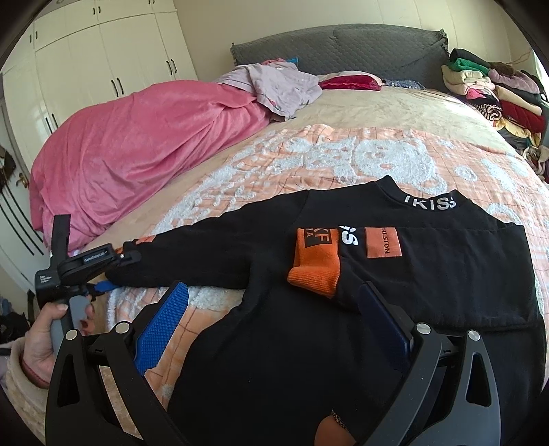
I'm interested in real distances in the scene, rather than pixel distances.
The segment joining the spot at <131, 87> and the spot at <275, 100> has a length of one hundred ninety centimetres.
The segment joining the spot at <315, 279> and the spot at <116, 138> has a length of fifty-six centimetres.
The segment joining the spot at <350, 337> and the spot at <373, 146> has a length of forty-three centimetres.
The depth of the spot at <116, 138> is thirty-nine centimetres.
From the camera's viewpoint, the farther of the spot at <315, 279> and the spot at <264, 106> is the spot at <264, 106>.
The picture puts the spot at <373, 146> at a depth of forty-three centimetres.
